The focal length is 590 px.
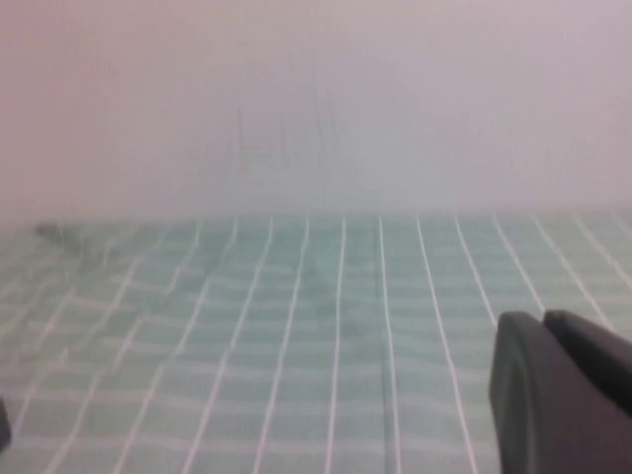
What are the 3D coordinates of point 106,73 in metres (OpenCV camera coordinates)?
(-0.262, -0.221, 0.781)

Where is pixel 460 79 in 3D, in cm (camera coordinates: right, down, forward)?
(18.8, -20.3, 74.1)

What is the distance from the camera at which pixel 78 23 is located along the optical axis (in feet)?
2.486

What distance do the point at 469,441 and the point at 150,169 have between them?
0.583 m

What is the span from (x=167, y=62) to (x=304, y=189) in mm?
240

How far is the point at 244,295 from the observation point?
0.639m

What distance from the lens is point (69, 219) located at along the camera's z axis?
0.870 metres

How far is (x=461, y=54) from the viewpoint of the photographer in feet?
2.390

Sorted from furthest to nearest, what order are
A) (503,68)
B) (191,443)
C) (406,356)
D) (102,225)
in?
(102,225)
(503,68)
(406,356)
(191,443)

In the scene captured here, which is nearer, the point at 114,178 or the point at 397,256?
the point at 397,256

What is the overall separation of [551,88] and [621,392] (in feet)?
2.403

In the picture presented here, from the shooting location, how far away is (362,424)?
0.435 m

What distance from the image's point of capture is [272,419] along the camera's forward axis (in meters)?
0.447

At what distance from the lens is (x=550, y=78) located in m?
0.733

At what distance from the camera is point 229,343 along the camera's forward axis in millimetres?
550

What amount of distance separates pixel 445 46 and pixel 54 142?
0.533 meters

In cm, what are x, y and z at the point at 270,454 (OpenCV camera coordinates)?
(-2.6, 14.6, 41.3)

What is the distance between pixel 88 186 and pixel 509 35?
1.931 ft

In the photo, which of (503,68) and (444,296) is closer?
(444,296)

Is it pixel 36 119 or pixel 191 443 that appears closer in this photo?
pixel 191 443

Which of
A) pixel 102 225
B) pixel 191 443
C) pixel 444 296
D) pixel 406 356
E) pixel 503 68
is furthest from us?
pixel 102 225

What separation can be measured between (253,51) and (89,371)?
0.437 m

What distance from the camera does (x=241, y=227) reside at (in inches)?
32.65
